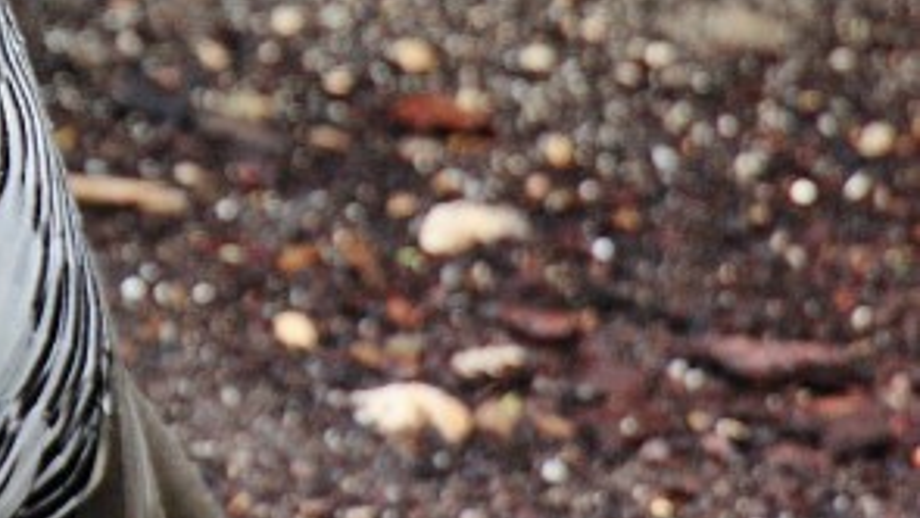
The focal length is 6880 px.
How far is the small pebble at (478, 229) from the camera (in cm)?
980.5
